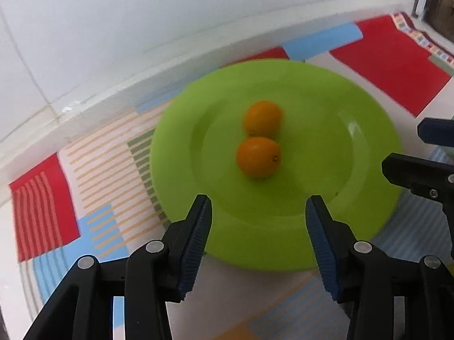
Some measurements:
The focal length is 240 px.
[request] What's the grasp width for the orange located at (257,153) (cm)? Tell me briefly.
[reply] Around 3.4 cm across.
[request] How far do you reckon the colourful patterned cloth located at (244,327) is from the orange located at (257,153) (cm)? Tell me briefly.
[reply] ~12.7 cm
[request] Figure out whether the orange located at (257,153) or the green plate is nearer the camera. Answer in a sentence.
[reply] That would be the orange.
